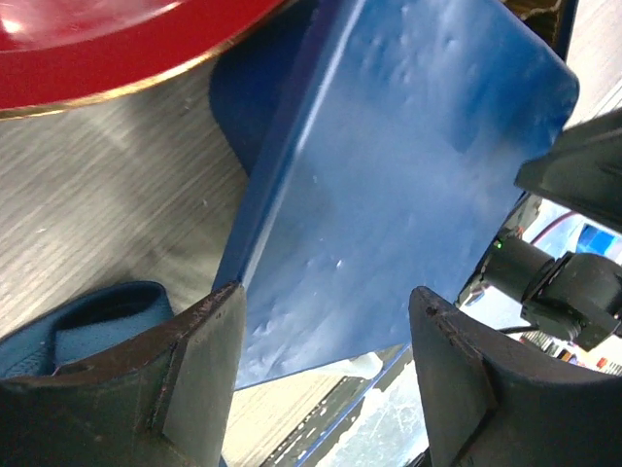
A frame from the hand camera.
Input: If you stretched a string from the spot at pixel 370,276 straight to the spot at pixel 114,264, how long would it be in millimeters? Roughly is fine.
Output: about 116 mm
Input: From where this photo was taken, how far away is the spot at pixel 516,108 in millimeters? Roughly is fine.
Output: about 196 mm
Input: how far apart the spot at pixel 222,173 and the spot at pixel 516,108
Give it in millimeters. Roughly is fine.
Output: about 143 mm
